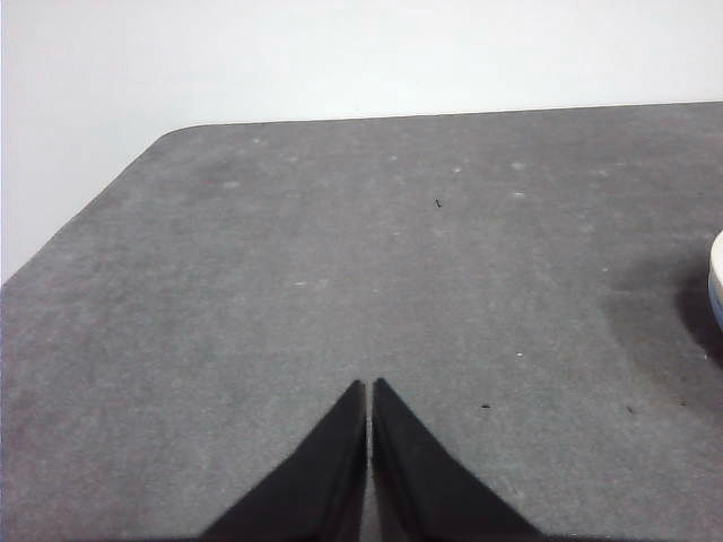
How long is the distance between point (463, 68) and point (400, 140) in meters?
0.14

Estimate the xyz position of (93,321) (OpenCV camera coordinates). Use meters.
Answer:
(-0.187, 0.034, 0.349)

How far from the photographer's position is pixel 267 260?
405mm

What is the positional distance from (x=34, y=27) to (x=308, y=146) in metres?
0.37

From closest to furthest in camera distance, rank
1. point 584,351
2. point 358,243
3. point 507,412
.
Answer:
point 507,412
point 584,351
point 358,243

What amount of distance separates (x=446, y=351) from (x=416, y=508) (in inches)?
9.36

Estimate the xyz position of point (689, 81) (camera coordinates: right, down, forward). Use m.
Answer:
(0.418, -0.249, 0.673)

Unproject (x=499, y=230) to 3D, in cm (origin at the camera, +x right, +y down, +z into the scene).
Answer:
(10.8, -3.4, 42.7)

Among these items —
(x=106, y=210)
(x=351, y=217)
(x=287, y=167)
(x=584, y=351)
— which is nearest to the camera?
(x=584, y=351)

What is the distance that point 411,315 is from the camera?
1.108 ft

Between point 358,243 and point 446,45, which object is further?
point 446,45

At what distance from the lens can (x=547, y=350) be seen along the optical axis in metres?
0.30

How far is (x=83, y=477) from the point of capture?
0.25 m

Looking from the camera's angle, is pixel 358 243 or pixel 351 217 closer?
pixel 358 243

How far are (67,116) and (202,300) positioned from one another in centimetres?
49.0

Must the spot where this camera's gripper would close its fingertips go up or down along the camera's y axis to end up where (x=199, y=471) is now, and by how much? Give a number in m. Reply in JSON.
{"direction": "down", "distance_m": 0.066}

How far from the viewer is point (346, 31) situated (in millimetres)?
642

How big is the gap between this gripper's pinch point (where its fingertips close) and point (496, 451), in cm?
14.8

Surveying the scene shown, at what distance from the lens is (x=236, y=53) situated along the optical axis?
0.66 meters

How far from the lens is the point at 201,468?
0.811ft

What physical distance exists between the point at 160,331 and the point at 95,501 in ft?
0.40

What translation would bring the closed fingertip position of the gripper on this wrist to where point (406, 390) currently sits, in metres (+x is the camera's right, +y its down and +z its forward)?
(0.019, 0.036, 0.159)

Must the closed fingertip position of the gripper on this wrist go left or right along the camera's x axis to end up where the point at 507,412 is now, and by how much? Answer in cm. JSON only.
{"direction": "right", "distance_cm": 7.0}

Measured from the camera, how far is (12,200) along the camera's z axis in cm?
73.9

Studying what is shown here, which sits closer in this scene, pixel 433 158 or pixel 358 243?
pixel 358 243

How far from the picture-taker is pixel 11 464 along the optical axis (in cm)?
25.3

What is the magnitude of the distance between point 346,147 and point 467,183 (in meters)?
0.18
